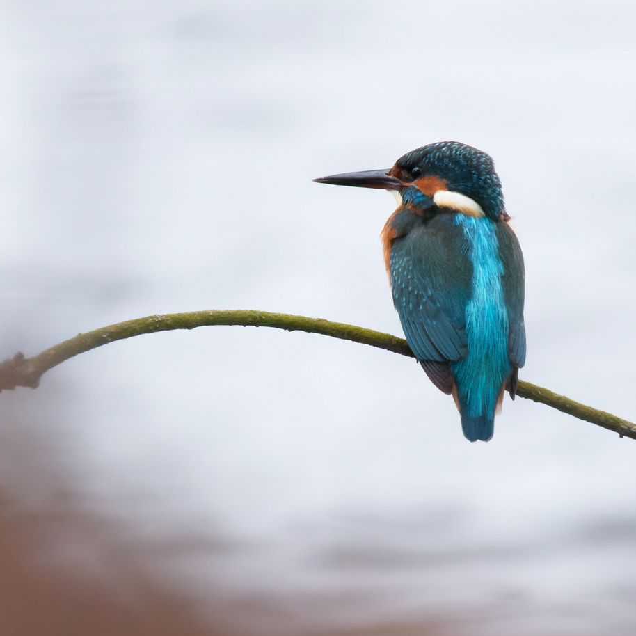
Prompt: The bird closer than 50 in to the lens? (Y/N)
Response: Y.

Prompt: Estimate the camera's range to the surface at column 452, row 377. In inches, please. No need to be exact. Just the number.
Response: 18

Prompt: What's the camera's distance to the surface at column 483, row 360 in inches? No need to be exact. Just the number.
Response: 18

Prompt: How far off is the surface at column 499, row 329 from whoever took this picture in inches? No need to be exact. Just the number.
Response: 19

